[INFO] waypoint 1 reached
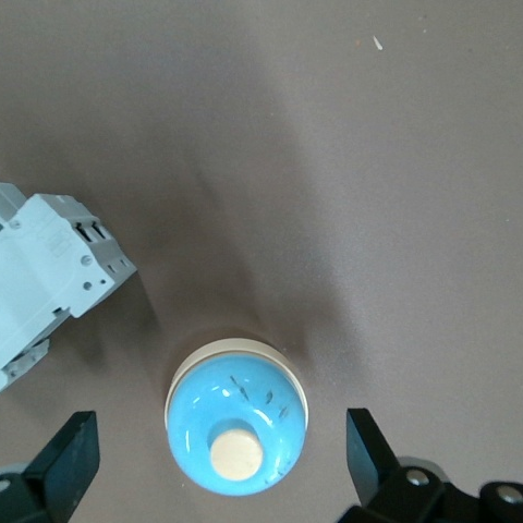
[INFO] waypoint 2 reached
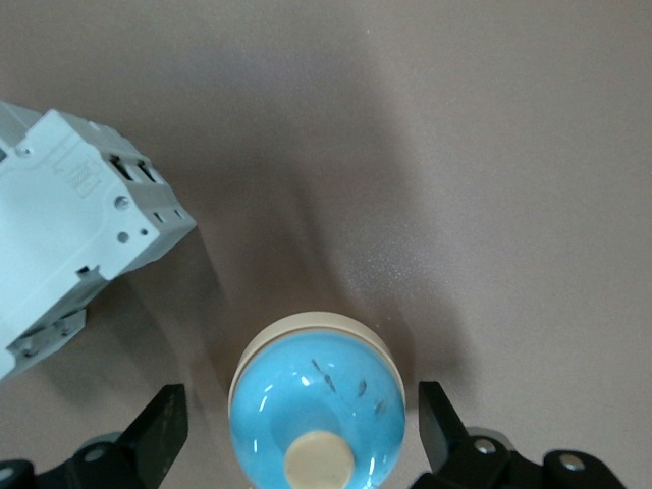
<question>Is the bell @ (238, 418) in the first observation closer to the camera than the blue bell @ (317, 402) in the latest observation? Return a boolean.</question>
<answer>False</answer>
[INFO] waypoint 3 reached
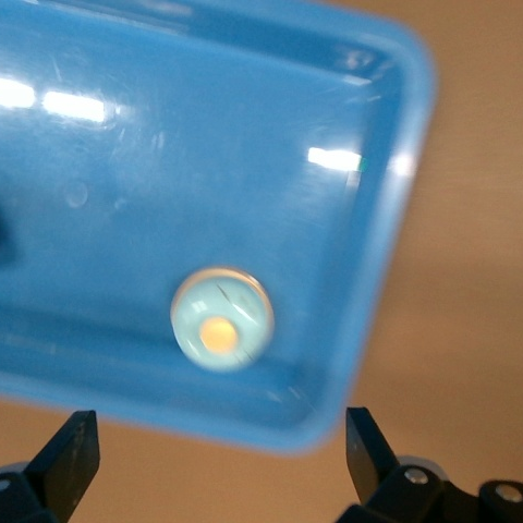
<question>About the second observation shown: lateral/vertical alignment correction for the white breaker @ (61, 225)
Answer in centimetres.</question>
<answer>left 6.2, then up 7.2</answer>
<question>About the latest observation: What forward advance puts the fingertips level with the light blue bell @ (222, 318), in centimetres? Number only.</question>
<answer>8.0</answer>
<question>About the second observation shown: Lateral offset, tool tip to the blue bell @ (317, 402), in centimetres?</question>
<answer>right 0.7</answer>
